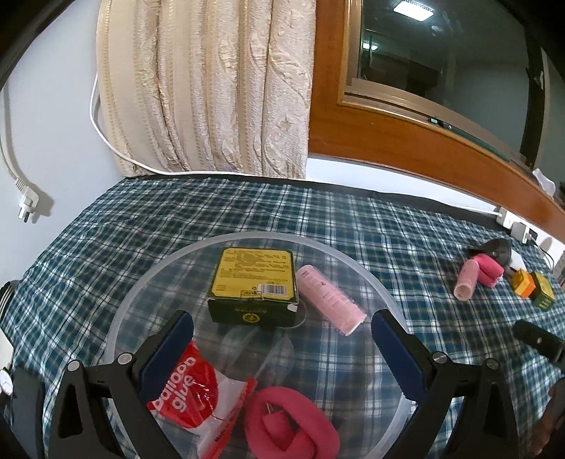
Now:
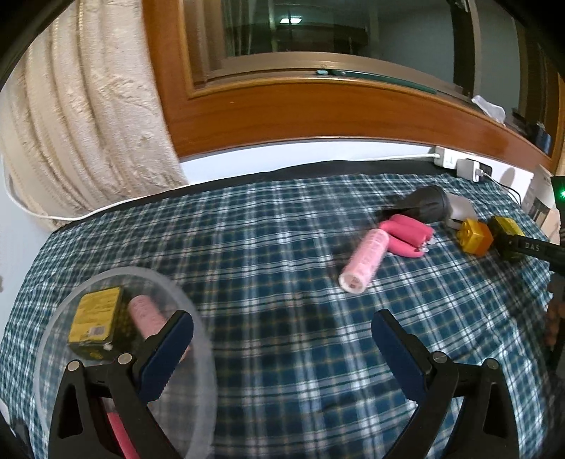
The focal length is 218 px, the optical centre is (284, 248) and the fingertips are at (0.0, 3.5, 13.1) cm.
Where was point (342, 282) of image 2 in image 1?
[454, 291]
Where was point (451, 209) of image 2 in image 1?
[511, 260]
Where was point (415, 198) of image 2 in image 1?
[491, 245]
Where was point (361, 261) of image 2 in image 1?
[469, 278]
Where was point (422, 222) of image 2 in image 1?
[497, 263]
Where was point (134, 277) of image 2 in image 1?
[306, 247]
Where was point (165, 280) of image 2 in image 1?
[346, 259]
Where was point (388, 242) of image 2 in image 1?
[479, 271]
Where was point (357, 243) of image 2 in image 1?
[456, 267]
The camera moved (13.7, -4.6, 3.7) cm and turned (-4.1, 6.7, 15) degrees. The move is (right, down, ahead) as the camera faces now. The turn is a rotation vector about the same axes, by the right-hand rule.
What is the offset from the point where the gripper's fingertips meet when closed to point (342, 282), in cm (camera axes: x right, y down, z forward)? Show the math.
Same point in image 1: (454, 291)
Lens distortion: too large to triangulate
Depth ≈ 18.4 cm
Right of the camera ≈ 5.1 cm
Down from the camera ≈ 3.0 cm
From the fingertips = (right, down, depth) − fingertips = (5.1, 3.0, 18.4) − (0.0, 3.5, 13.1) = (5.1, -0.5, 5.3) cm
Would the fingertips close on that exact spot? no
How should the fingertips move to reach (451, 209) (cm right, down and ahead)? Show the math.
Same point in image 1: (511, 260)
Lens distortion: too large to triangulate
Depth ≈ 23.3 cm
Right of the camera ≈ 23.1 cm
Down from the camera ≈ -5.3 cm
From the fingertips = (right, down, depth) − fingertips = (23.1, -5.3, 23.3) − (0.0, 3.5, 13.1) = (23.1, -8.8, 10.2) cm
Would the fingertips close on that exact spot? no
